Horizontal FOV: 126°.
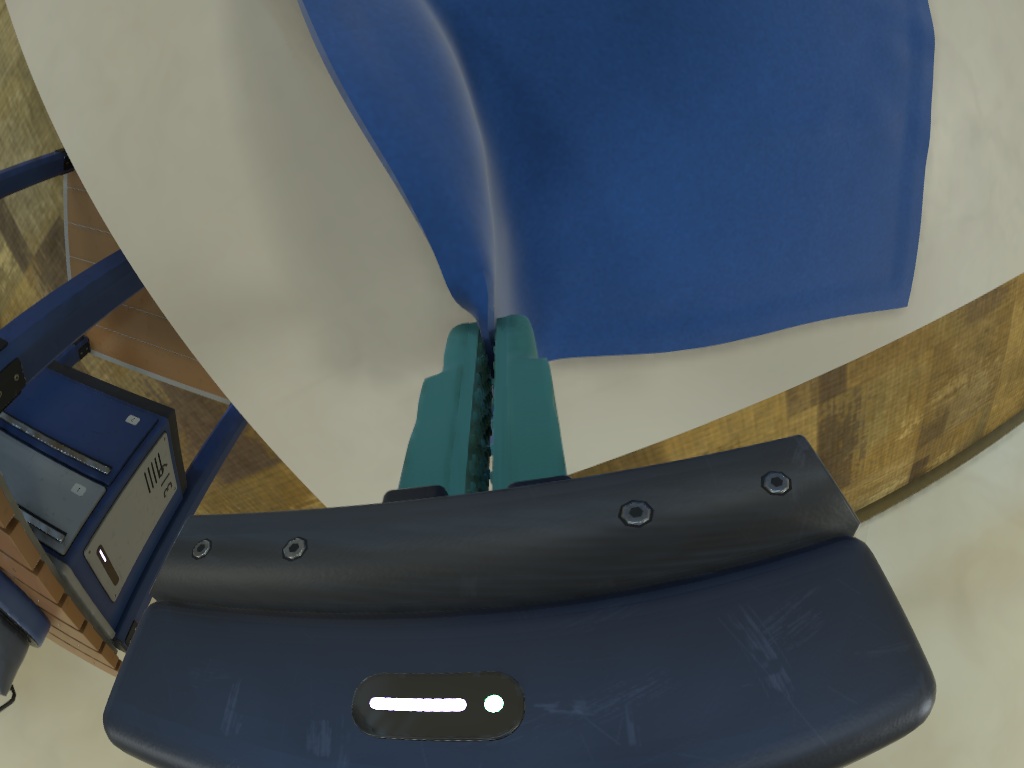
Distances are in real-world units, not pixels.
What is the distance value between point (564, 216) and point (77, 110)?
0.27m

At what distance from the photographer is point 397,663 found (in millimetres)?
45

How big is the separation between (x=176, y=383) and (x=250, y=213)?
102.7cm

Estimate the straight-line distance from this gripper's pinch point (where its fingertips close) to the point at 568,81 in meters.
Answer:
0.11

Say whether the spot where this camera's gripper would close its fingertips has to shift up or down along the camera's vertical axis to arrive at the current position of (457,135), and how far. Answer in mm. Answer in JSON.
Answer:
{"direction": "up", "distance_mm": 65}

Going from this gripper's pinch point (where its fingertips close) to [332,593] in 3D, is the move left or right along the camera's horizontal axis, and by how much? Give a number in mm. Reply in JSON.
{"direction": "left", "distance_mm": 18}

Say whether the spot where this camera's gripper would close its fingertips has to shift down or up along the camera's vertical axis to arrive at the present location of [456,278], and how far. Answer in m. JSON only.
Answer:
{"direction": "up", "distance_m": 0.018}

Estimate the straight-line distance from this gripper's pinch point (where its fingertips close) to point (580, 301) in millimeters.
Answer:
79

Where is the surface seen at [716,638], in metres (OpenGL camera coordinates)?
(0.022, -0.027, -0.041)

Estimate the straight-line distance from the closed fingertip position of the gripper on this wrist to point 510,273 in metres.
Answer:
0.06

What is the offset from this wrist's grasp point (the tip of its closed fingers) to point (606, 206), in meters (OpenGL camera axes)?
(0.047, 0.065, -0.039)

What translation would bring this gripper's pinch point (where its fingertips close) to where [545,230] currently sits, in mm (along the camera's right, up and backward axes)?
(20, 55, -45)

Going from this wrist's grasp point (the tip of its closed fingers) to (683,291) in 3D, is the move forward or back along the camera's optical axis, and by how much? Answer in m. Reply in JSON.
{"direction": "forward", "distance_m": 0.061}

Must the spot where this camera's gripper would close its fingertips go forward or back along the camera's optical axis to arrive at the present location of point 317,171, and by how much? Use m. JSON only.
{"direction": "forward", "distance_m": 0.029}

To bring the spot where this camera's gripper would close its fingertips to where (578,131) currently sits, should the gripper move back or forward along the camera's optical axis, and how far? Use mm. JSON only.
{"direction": "forward", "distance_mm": 20}

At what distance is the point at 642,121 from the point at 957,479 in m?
2.27

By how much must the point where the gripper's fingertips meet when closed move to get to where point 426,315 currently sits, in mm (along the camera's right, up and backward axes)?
(-36, 21, -71)

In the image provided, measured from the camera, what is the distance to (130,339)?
864 millimetres

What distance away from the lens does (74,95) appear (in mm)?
137

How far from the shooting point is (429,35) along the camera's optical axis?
128 millimetres
